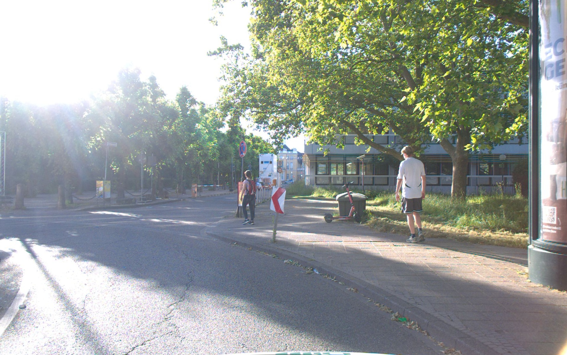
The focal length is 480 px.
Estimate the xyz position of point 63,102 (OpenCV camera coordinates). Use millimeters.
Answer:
(-11049, -3367, 23505)

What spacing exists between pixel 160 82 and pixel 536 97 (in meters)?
37.8

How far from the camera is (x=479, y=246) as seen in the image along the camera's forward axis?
9413mm

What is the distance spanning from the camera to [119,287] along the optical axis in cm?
655

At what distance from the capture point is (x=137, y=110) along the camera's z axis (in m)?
31.7

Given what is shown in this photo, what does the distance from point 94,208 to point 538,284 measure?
22.2 meters

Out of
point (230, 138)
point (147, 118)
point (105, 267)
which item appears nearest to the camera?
point (105, 267)

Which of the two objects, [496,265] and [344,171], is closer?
[496,265]

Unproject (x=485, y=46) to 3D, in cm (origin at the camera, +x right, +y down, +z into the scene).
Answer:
(350, -216, 845)

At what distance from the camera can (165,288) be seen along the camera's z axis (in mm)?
6590

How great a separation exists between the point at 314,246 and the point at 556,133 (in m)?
4.86

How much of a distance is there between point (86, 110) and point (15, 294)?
2187 centimetres

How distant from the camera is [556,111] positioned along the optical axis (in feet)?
19.8

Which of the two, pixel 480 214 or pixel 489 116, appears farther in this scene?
pixel 480 214

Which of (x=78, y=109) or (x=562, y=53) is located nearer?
(x=562, y=53)

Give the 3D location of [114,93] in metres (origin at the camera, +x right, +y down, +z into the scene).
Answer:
(-11.71, -5.22, 32.11)

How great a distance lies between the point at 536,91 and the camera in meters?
6.36

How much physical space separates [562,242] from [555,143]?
118 cm

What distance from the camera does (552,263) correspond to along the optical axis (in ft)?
19.7

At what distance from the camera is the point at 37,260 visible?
8.76m

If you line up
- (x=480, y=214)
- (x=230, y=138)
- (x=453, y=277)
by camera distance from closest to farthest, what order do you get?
(x=453, y=277), (x=480, y=214), (x=230, y=138)

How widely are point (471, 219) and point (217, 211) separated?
12.7 meters

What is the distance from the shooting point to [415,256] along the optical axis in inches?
325
